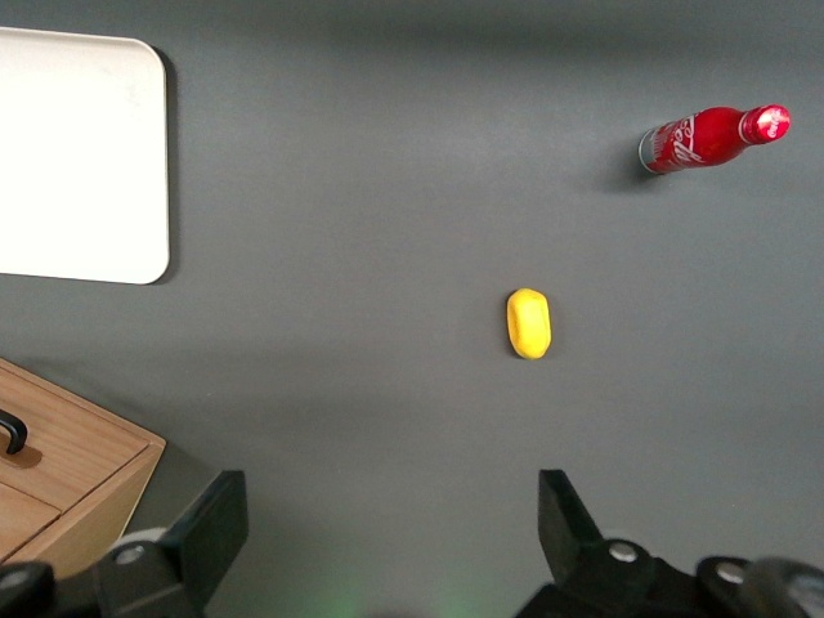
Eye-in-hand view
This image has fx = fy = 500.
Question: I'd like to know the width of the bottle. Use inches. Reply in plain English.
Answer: The breadth of the bottle is about 2.0 inches.

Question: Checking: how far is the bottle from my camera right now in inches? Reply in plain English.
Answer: Looking through the camera, the bottle is about 17.1 inches away.

